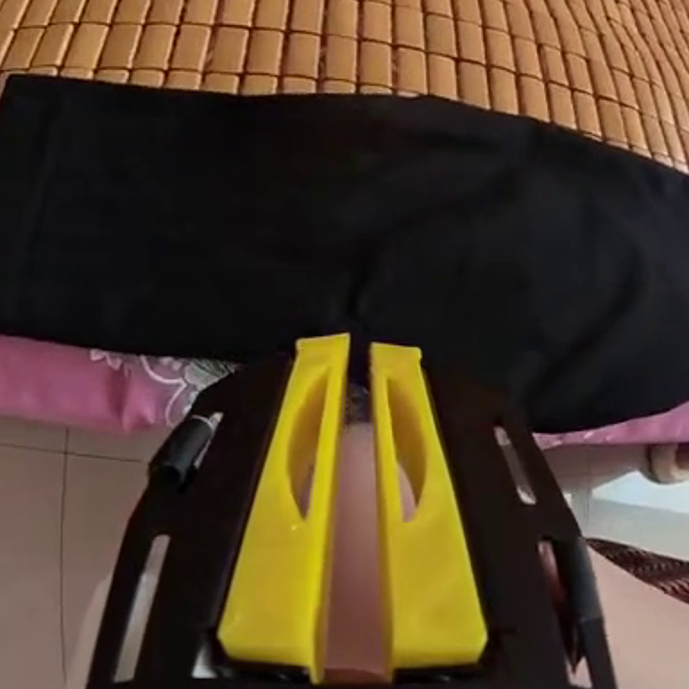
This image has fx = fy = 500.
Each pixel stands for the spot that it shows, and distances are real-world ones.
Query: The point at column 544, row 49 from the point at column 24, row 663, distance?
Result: 1103 mm
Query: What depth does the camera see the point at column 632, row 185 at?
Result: 329 mm
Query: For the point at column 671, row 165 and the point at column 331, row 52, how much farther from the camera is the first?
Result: 50 mm
